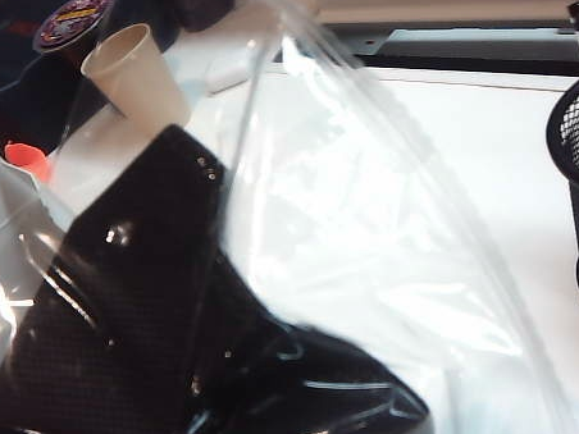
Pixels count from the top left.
Q: i need the depth for the surface at <306, 55>
a. 581 millimetres
b. 1111 millimetres
A: a.
Q: i need the depth for the surface at <281, 4>
a. 679 millimetres
b. 1543 millimetres
c. 1024 millimetres
d. 2327 millimetres
A: a.
Q: i need the depth for the surface at <436, 55>
a. 178 millimetres
b. 482 millimetres
c. 794 millimetres
d. 293 millimetres
A: b.
Q: i need the depth for the surface at <543, 74>
a. 849 millimetres
b. 412 millimetres
A: b.
Q: i need the depth for the surface at <487, 364>
a. 178 millimetres
b. 465 millimetres
c. 288 millimetres
A: c.
